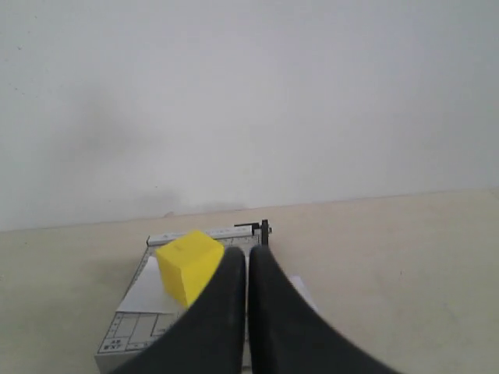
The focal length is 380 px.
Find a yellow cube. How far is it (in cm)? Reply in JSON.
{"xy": [189, 259], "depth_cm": 44.1}
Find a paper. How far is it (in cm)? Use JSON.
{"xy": [146, 296], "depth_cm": 48.6}
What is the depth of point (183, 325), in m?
0.075
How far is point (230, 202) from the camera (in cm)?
75.1
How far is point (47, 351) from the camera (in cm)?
47.2
